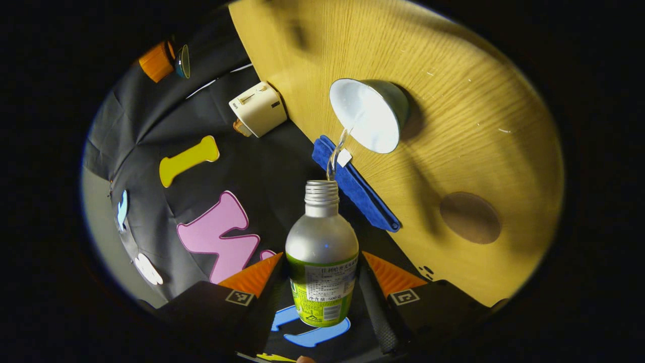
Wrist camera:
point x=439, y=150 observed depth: 119 millimeters
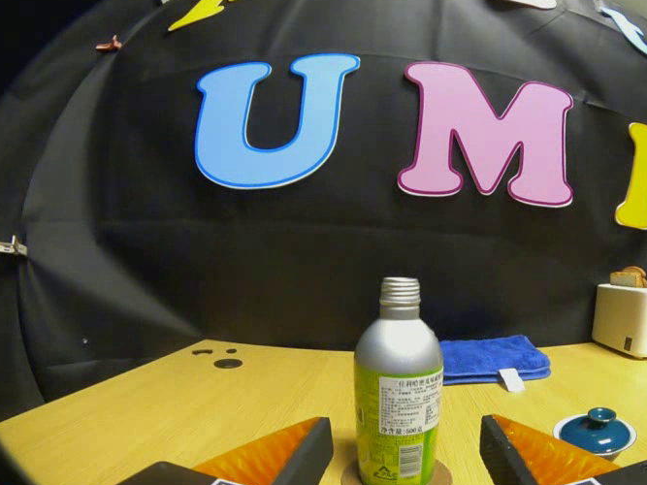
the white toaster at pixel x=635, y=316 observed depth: 347 millimeters
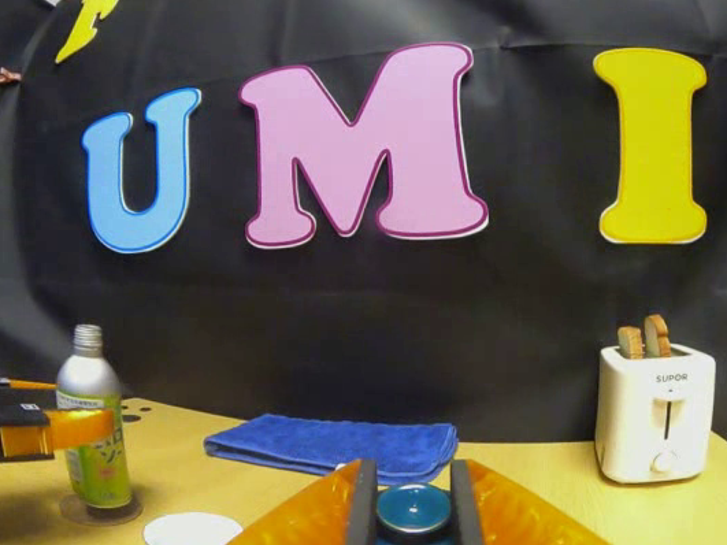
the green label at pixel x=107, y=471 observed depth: 330 millimeters
